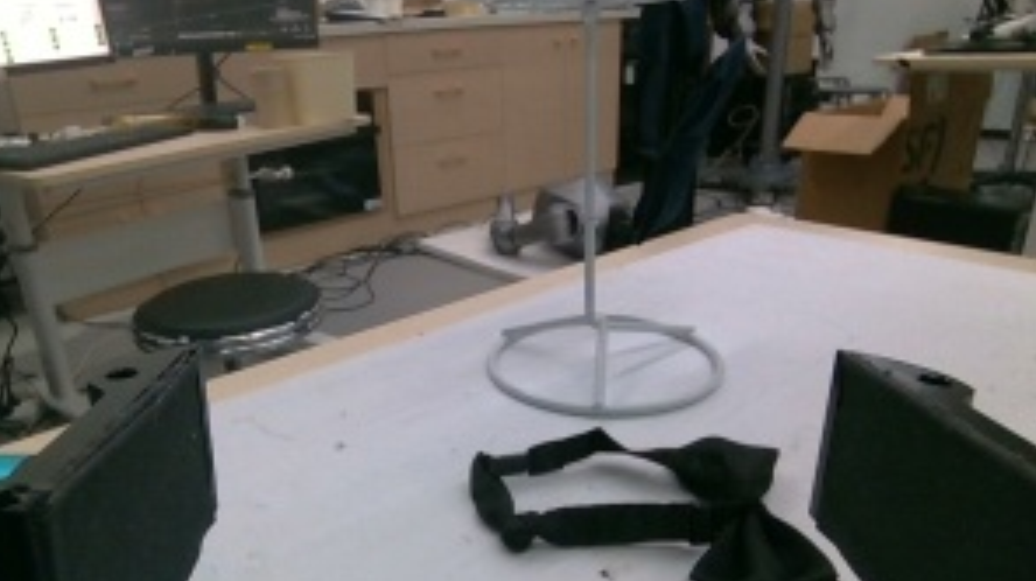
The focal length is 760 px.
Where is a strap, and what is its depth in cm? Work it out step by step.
Position in the image: (761, 561)
Endpoints: (475, 498), (785, 523)
Apparent span = sqrt((785 - 475)^2 + (523 - 498)^2) = 311 px
Actual span ≈ 12.1 cm
Distance from the camera = focal length * actual span / apparent span = 760 * 12.1 / 311 = 29.6 cm
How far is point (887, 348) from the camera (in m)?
0.45
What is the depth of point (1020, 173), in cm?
291.6
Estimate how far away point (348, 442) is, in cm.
38.9
